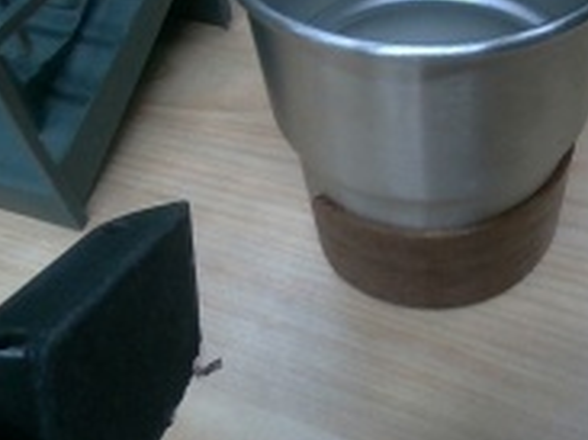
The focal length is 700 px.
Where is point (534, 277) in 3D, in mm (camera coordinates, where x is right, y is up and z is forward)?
(61, -15, 168)

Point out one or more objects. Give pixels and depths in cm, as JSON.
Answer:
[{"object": "steel cup", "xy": [432, 52], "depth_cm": 10.2}]

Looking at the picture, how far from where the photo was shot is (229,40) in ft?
0.808

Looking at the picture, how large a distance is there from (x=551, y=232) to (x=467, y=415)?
0.162 feet

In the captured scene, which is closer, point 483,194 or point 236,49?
point 483,194

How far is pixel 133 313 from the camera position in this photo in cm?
7.7

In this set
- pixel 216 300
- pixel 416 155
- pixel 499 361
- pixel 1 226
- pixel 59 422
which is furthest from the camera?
pixel 1 226

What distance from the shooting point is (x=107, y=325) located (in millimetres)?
72

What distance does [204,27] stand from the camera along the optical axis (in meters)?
0.252

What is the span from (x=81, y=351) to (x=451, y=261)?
0.099 m

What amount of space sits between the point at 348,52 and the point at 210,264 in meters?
0.096

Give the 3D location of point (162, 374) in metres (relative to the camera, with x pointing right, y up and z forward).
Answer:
(-0.014, -0.018, 0.083)

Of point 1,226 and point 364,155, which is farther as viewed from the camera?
point 1,226

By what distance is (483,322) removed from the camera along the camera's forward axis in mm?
164

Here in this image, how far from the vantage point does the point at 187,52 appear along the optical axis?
0.244m

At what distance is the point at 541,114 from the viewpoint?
0.383 feet

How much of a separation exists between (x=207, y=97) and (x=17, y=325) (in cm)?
17.0

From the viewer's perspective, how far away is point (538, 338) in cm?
15.8
